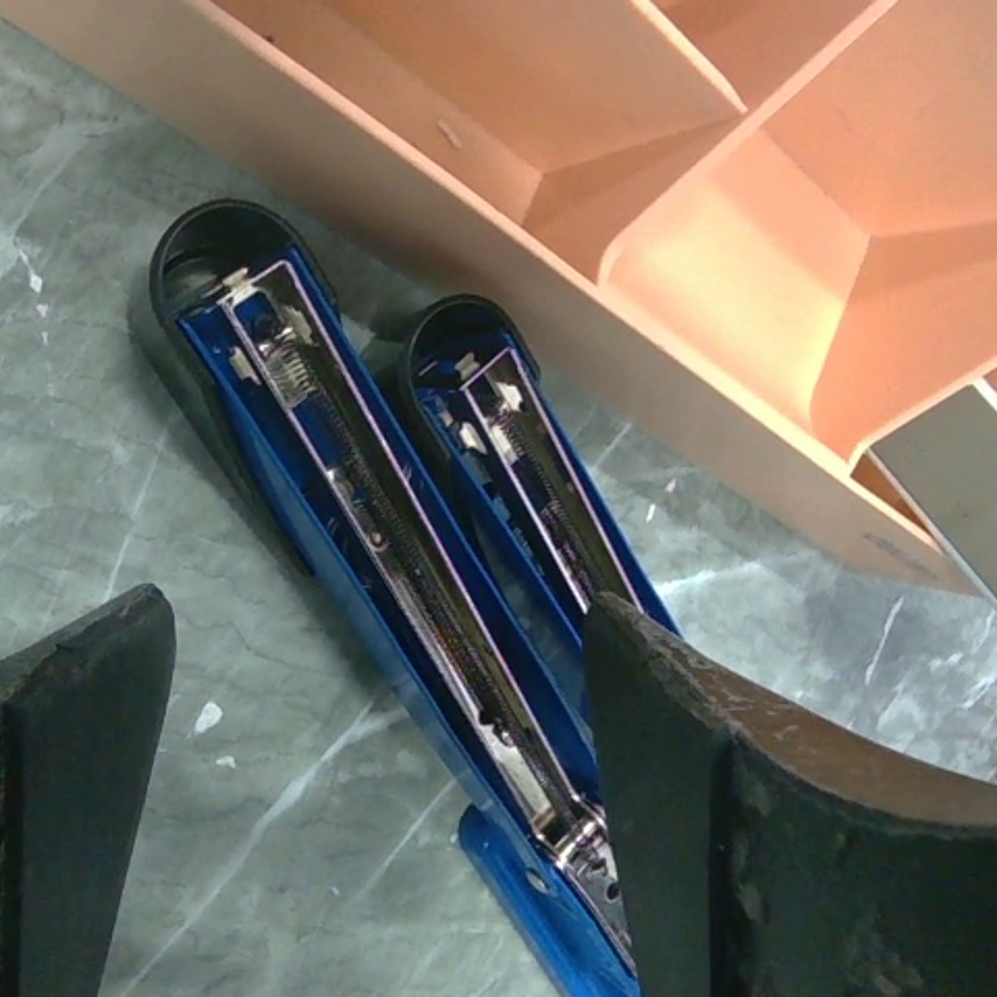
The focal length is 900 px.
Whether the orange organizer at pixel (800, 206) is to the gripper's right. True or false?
True
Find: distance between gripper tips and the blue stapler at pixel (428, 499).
The blue stapler at pixel (428, 499) is 26 millimeters away.
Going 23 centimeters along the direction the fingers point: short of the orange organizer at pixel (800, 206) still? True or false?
False
